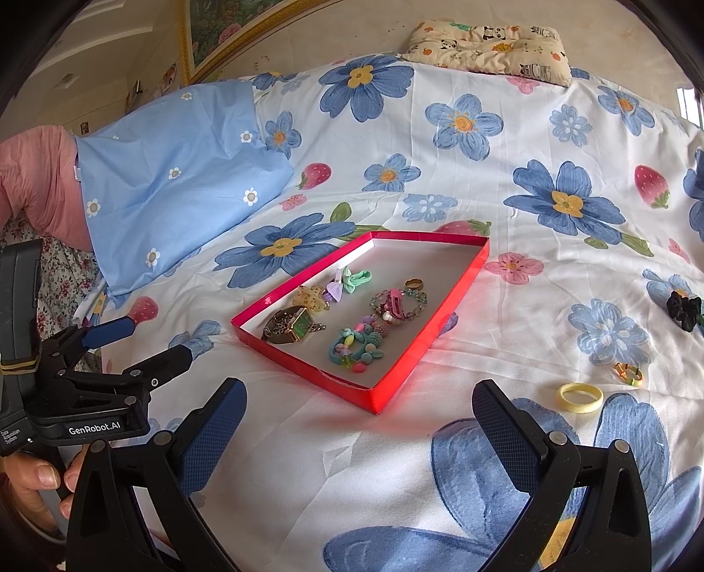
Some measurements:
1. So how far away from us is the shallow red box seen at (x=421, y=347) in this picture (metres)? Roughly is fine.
I'd say 0.21m.
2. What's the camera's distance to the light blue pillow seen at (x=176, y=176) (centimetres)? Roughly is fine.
Estimated at 64cm.
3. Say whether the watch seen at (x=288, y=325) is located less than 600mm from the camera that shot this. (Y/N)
Y
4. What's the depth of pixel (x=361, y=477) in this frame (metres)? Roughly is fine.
Pixel (x=361, y=477) sits about 0.13m away.
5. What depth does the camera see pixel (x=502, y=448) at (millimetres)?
Somewhere near 74mm.
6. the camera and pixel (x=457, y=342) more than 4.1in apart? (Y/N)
Y
